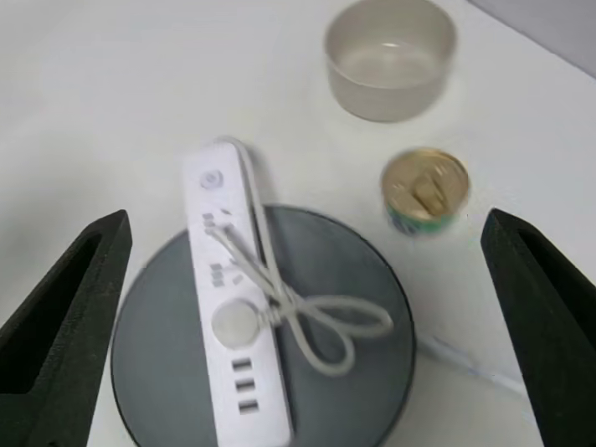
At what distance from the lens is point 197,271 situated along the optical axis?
0.421 metres

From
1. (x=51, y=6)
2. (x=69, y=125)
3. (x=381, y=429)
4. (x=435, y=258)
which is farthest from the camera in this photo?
(x=51, y=6)

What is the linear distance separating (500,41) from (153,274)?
16.55 inches

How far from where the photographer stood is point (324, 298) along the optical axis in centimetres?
41.3

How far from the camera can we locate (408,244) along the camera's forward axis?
0.464 meters

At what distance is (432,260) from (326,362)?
0.423 ft

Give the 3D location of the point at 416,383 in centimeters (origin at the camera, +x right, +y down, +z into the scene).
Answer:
(8.6, 11.8, 39.9)

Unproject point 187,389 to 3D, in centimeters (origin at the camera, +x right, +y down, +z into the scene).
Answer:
(-8.2, 12.2, 38.8)

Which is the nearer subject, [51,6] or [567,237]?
[567,237]

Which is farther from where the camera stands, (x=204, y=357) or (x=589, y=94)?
(x=589, y=94)

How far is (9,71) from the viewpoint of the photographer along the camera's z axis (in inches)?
23.37

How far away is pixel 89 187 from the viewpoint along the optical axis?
50.1 centimetres

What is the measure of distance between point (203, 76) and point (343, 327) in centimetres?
32.1

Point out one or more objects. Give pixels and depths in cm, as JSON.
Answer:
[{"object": "plate", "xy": [354, 398], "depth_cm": 38.2}, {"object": "strip", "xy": [254, 407], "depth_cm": 36.7}]

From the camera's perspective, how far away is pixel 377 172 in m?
0.505

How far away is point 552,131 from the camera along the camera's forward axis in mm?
522

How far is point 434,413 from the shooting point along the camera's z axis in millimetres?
388

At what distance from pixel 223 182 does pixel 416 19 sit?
25.8 cm
